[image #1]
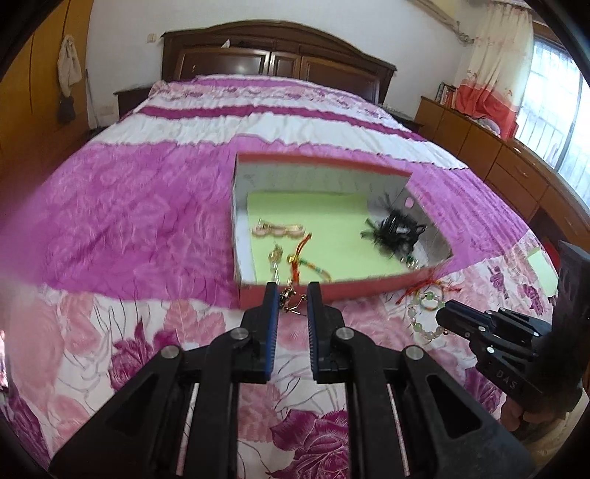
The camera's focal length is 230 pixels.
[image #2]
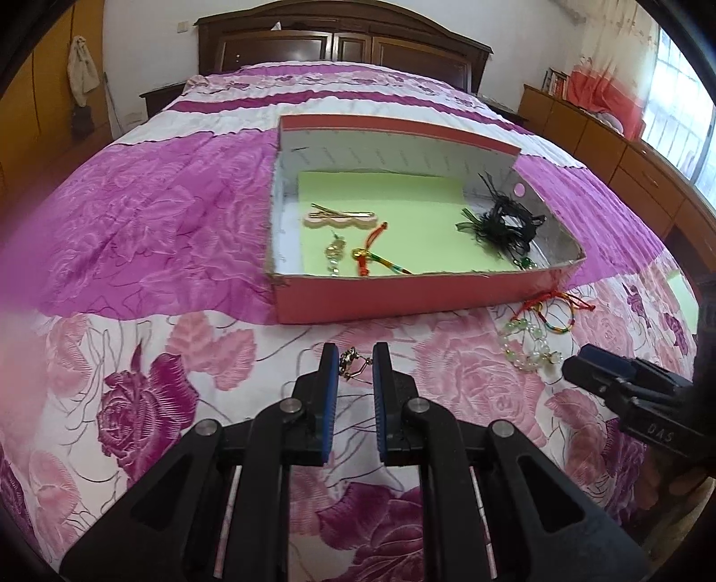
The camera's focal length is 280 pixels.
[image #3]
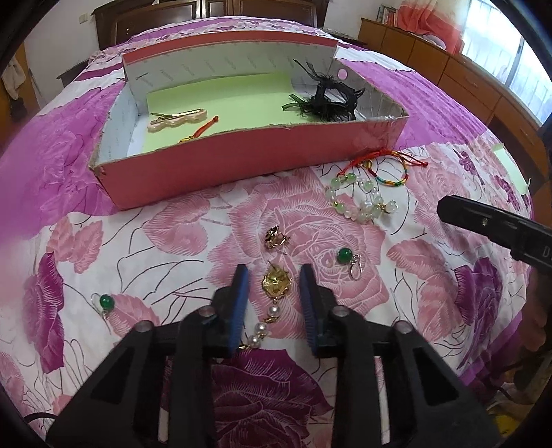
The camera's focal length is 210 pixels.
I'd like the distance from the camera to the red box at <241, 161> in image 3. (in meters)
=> Approx. 0.138 meters.
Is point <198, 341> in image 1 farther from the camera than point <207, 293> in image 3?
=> Yes.
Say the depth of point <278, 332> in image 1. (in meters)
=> Approx. 0.198 meters.
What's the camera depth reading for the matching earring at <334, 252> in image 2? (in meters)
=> Approx. 0.217 meters.
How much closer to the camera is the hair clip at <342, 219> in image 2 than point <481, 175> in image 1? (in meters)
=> 1.045 meters.
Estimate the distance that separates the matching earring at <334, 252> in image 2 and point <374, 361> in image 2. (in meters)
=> Approx. 0.124 meters.
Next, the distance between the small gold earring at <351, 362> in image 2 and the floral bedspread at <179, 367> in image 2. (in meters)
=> Approx. 0.103 meters.
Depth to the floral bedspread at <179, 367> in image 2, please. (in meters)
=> Approx. 0.131 meters.
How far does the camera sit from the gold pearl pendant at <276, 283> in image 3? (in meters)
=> Approx. 0.117 meters.
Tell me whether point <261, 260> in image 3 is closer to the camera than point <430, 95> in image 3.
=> Yes.
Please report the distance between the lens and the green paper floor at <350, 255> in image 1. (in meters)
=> Approx. 0.285 meters.
